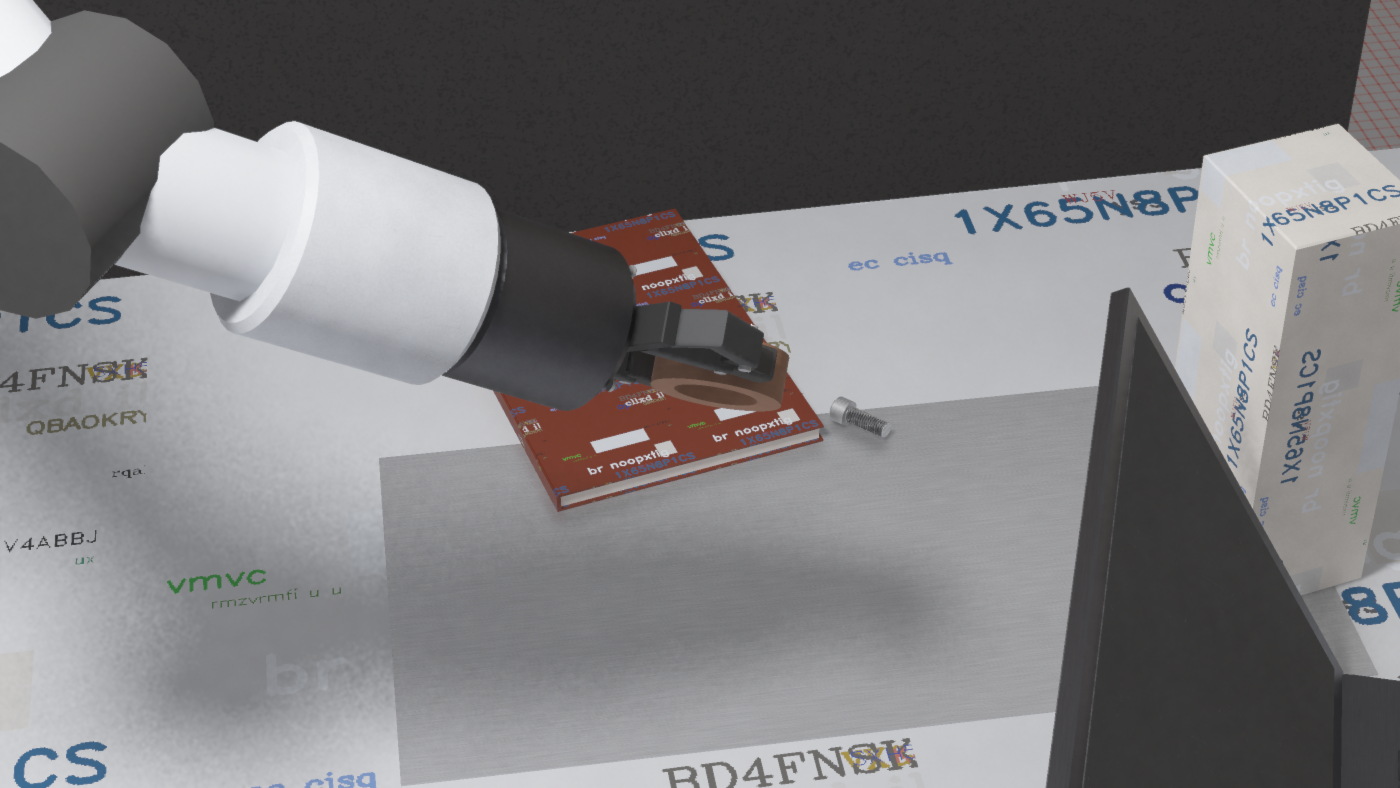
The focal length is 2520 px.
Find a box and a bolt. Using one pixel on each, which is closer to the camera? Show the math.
Box: pixel (1298, 338), depth ~ 100.8 cm
Bolt: pixel (857, 417), depth ~ 119.7 cm
Comparison: 100.8 < 119.7
Closer to the camera: box
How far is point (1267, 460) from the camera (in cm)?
104.6
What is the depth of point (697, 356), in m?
0.905
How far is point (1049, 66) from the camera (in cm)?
160.2
